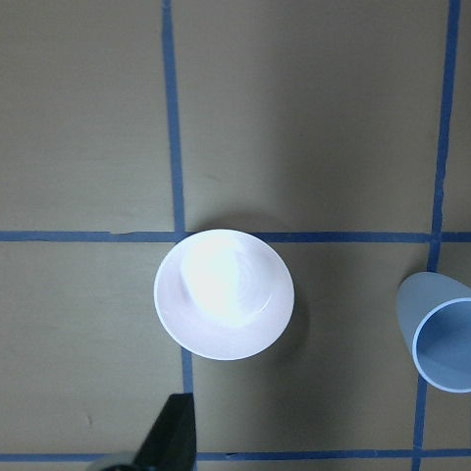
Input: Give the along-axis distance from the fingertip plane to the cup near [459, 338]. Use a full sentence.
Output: The along-axis distance from the fingertips to the cup near [459, 338] works out to 0.260 m.
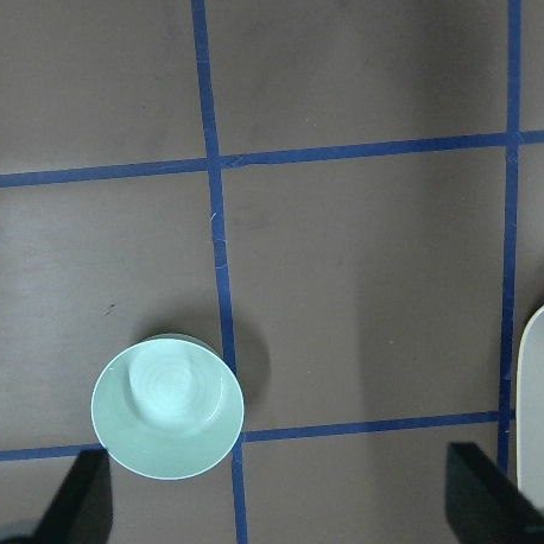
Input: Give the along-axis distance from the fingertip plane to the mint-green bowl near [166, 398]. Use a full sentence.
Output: The along-axis distance from the fingertips to the mint-green bowl near [166, 398] works out to 0.307 m.
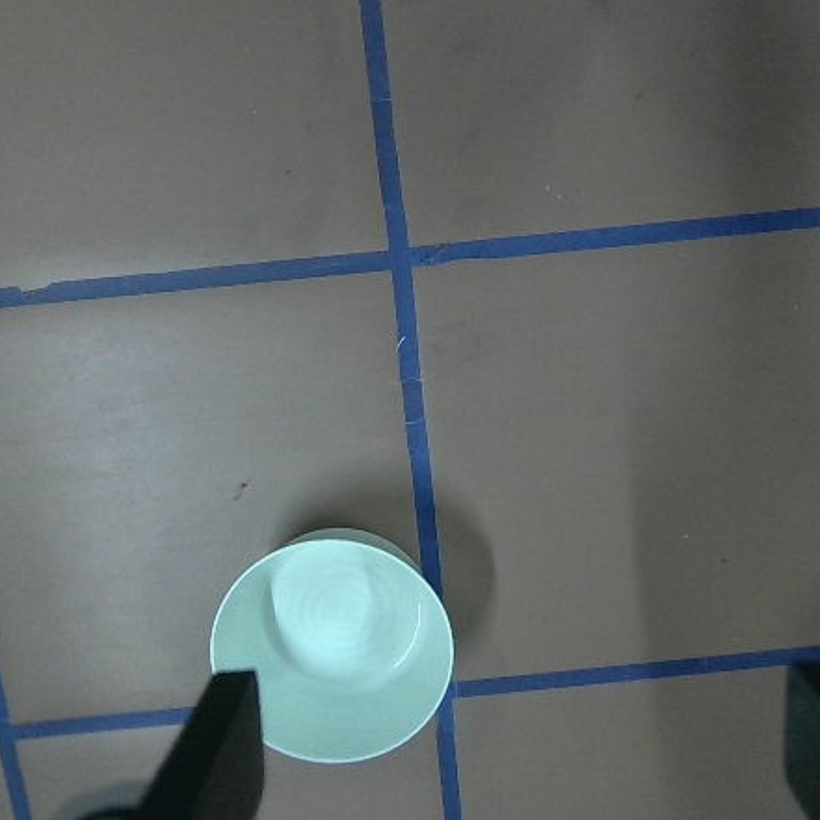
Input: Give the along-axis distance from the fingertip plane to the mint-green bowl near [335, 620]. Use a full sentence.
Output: The along-axis distance from the fingertips to the mint-green bowl near [335, 620] works out to 0.299 m.
